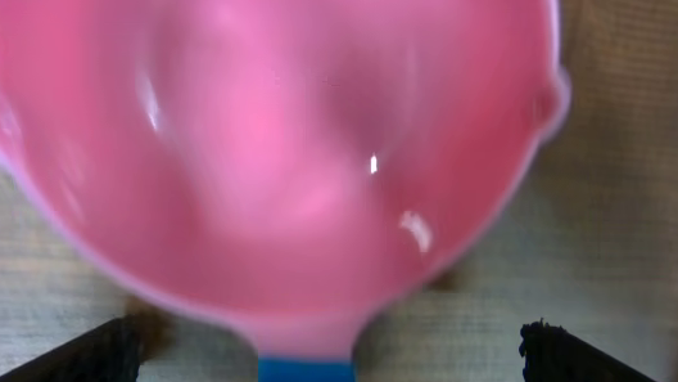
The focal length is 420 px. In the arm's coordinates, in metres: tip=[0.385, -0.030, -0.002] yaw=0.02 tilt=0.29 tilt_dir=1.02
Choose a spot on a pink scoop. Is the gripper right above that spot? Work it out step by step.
Pink scoop: at (267, 125)
Spot straight below the gripper: (337, 344)
Offset right in the image ≈ -0.014 m
Offset up in the image ≈ 0.049 m
Image right, in the arm's axes = (cos(yaw), sin(yaw)) = (cos(0.02), sin(0.02)) = (1.000, 0.020)
Image up, in the arm's axes = (-sin(yaw), cos(yaw)) = (-0.020, 1.000)
Move = offset right × image right + offset up × image up = -0.014 × (1.000, 0.020) + 0.049 × (-0.020, 1.000) = (-0.015, 0.049) m
New position = tip + move = (0.385, -0.030) + (-0.015, 0.049) = (0.370, 0.019) m
Distance to move = √((-0.015)² + 0.049²) = 0.051 m
Lined up (within 0.02 m)? 0.051 ≥ 0.02, so no
